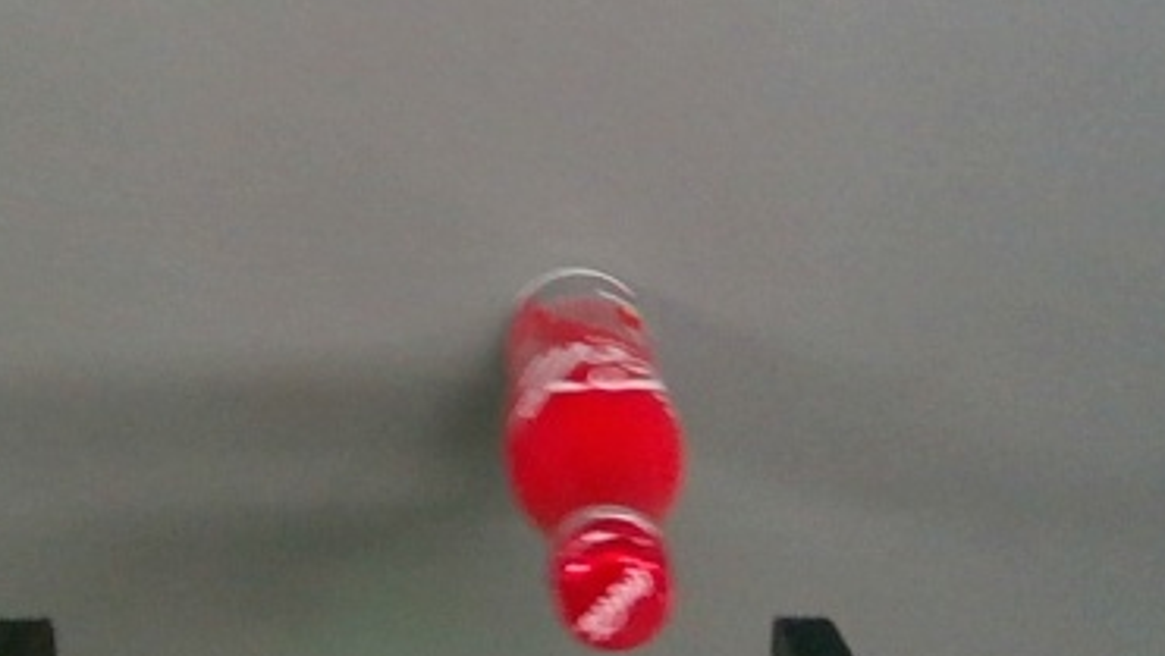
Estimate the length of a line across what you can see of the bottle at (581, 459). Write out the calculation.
Actual span ≈ 4.8 cm
Opposite edges: (507, 459), (682, 459)
Span in pixels = 682 - 507 = 175 px
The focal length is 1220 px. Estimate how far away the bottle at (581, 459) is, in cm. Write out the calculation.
Depth = focal length * actual span / span in pixels = 1220 * 4.8 / 175 = 33.5 cm
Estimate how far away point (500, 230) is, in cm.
44.6
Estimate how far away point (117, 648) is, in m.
0.490
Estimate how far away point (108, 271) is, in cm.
45.0
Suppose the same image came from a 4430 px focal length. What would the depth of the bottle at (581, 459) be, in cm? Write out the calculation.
Depth = focal length * actual span / span in pixels = 4430 * 4.8 / 175 = 121.5 cm
